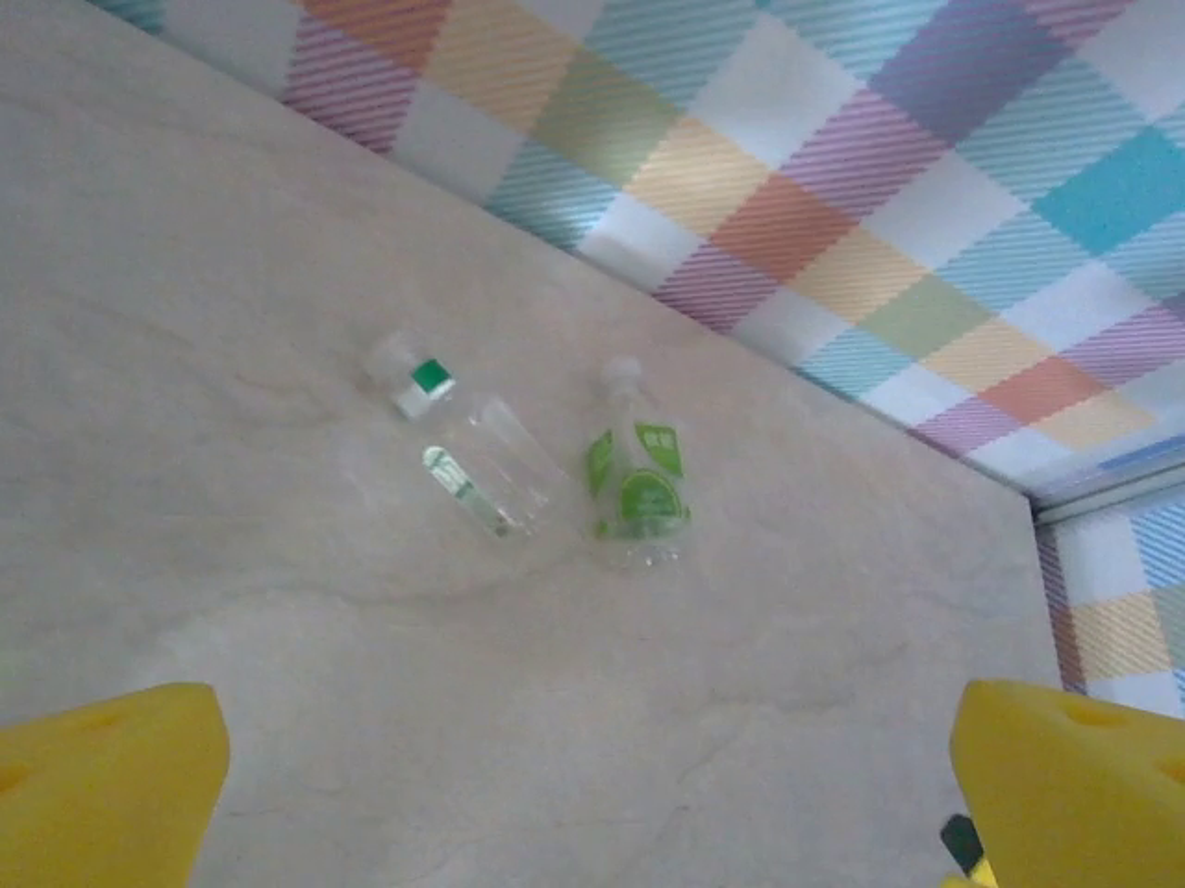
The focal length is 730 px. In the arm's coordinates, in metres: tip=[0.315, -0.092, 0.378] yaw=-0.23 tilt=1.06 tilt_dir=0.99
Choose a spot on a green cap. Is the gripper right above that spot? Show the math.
Green cap: at (432, 378)
Where the gripper would land: (215, 817)
Gap right in the image: about 0.069 m
Gap up in the image: about 0.254 m
Image right, in the arm's axes = (cos(yaw), sin(yaw)) = (cos(-0.23), sin(-0.23)) = (0.974, -0.228)
Image up, in the arm's axes = (-sin(yaw), cos(yaw)) = (0.228, 0.974)
Move = gap right * image right + gap up * image up = 0.069 * (0.974, -0.228) + 0.254 * (0.228, 0.974) = (0.125, 0.232) m
Goal = tip + move = (0.315, -0.092) + (0.125, 0.232) = (0.440, 0.140) m
Length of the move = sqrt(0.125^2 + 0.232^2) = 0.264 m
Lined up (within 0.02 m)? 0.264 >= 0.02, so no
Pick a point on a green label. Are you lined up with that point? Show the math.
Green label: at (639, 485)
Where the gripper would land: (215, 817)
Gap right in the image: about 0.224 m
Gap up in the image: about 0.212 m
Image right, in the arm's axes = (cos(yaw), sin(yaw)) = (cos(-0.23), sin(-0.23)) = (0.974, -0.228)
Image up, in the arm's axes = (-sin(yaw), cos(yaw)) = (0.228, 0.974)
Move = gap right * image right + gap up * image up = 0.224 * (0.974, -0.228) + 0.212 * (0.228, 0.974) = (0.267, 0.155) m
Goal = tip + move = (0.315, -0.092) + (0.267, 0.155) = (0.582, 0.063) m
Length of the move = sqrt(0.267^2 + 0.155^2) = 0.309 m
Lined up (within 0.02 m)? 0.309 >= 0.02, so no
